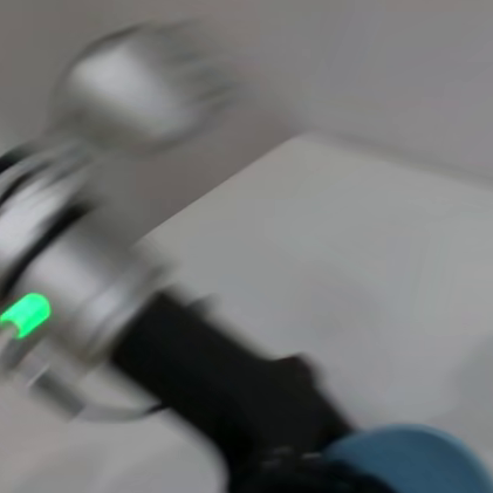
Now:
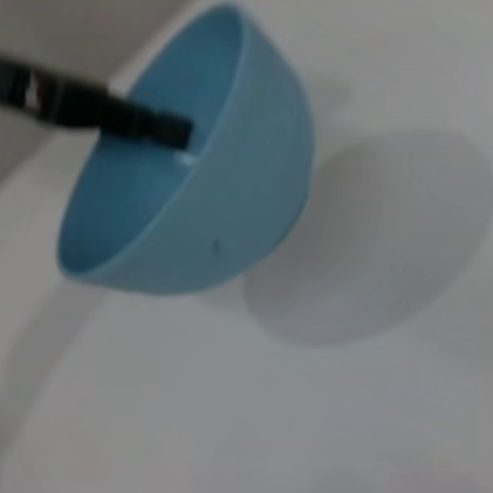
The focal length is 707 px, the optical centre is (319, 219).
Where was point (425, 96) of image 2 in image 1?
[447, 285]
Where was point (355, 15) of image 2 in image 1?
[394, 196]
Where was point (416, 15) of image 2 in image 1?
[447, 209]
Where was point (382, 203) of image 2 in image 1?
[399, 375]
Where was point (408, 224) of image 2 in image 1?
[419, 400]
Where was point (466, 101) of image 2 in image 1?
[482, 298]
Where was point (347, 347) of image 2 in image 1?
out of view
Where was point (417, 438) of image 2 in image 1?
out of view
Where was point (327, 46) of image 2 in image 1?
[366, 217]
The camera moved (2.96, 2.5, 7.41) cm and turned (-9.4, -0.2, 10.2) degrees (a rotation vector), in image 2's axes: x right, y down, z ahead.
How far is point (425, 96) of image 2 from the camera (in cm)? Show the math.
Match in image 1: (447, 285)
Lens distortion: small
Without the rotation = (447, 285) rotated by (9.4, 0.2, -10.2) degrees = (449, 145)
Disparity in y = 145 - 96 = 49 px
Pixels from centre = 145 - 219 = -74 px
Depth = (focal length * move down - pixels from centre * move ahead) / disparity = (707 * 2.5 - (-74) * 7.41) / 49 = (1767.5 - (-548.34)) / 49 = 2315.84 / 49 = 47.3 cm
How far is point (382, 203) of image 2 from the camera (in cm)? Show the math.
Match in image 1: (399, 375)
Lens distortion: small
Without the rotation = (399, 375) rotated by (9.4, 0.2, -10.2) degrees = (415, 241)
Disparity in y = 241 - 203 = 38 px
Pixels from centre = 241 - 219 = 22 px
Depth = (focal length * move down - pixels from centre * move ahead) / disparity = (707 * 2.5 - 22 * 7.41) / 38 = (1767.5 - 163.02) / 38 = 1604.48 / 38 = 42.2 cm
